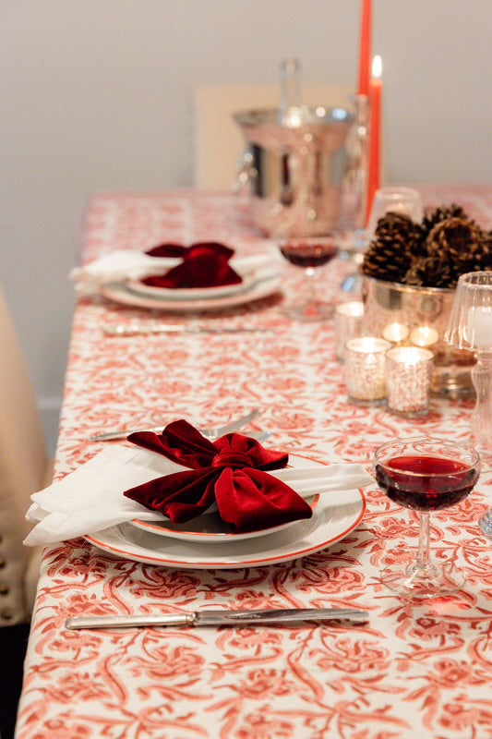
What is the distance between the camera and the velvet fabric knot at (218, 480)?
~1.42 m
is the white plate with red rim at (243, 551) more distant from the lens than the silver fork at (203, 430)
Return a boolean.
false
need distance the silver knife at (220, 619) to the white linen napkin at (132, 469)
~0.26 m
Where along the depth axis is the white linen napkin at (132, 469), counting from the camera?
~1.53 m
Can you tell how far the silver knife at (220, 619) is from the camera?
~1.31 m
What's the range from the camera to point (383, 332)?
~1.85 m
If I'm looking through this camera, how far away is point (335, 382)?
~1.92 m
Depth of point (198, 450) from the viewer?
~1.51 m
